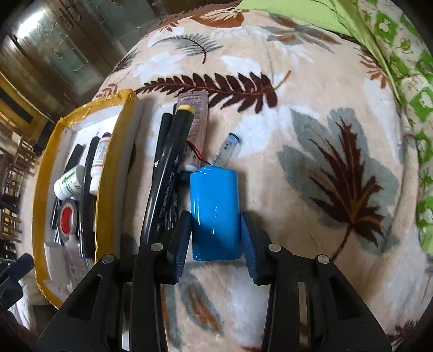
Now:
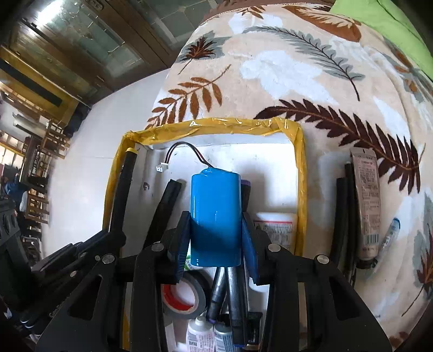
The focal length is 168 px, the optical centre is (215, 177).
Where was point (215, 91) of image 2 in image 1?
[114, 89]
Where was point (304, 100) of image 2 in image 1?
[158, 78]
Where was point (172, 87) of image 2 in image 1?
[98, 93]
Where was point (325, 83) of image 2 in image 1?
[181, 62]
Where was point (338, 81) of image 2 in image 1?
[192, 58]
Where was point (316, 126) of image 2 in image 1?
[160, 91]
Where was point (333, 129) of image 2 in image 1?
[172, 88]
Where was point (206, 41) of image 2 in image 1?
[127, 57]
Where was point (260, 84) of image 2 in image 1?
[139, 77]
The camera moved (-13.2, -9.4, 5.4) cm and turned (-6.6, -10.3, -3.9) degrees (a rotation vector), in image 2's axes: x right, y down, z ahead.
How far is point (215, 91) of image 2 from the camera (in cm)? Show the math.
Match in image 1: (114, 89)
Lens distortion: too large to triangulate
Depth by eye ≈ 19.8 cm
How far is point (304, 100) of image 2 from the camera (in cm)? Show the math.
Match in image 1: (158, 78)
Lens distortion: too large to triangulate
Depth by eye ≈ 14.9 cm
